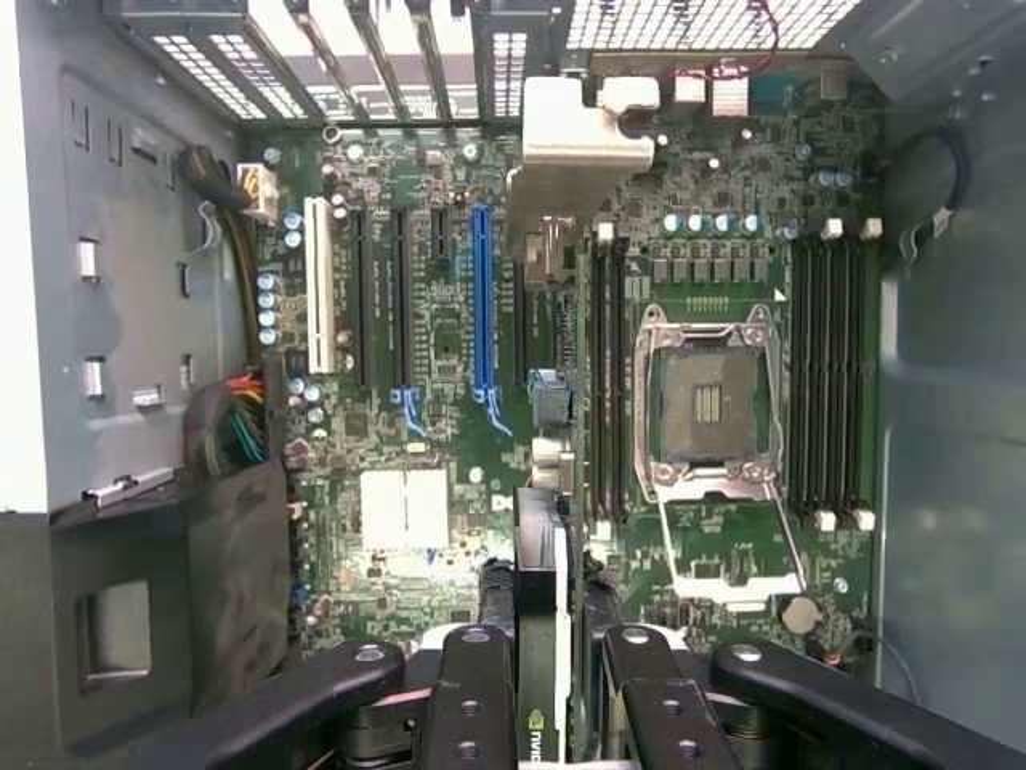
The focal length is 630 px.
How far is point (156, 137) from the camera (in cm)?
24.3
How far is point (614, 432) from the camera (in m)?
0.326
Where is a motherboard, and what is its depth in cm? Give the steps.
Position in the image: (710, 324)
Endpoints: (289, 369), (874, 367)
Size in pixels = sqrt((874 - 289)^2 + (369 - 367)^2) = 585 px
Real size ≈ 30.3 cm
Distance from the camera = focal length * real size / size in pixels = 630 * 30.3 / 585 = 32.6 cm
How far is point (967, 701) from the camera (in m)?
0.266
